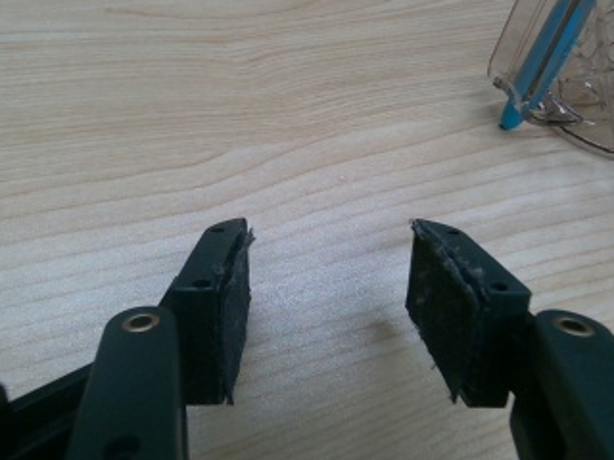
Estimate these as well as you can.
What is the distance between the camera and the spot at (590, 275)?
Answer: 13.1 centimetres
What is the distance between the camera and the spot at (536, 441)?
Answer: 6.4 centimetres
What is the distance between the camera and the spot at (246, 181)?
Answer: 13.6 centimetres
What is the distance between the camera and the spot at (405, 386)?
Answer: 10.6 centimetres
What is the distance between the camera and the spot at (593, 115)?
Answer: 15.4 centimetres
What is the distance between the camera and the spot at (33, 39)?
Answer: 16.3 centimetres
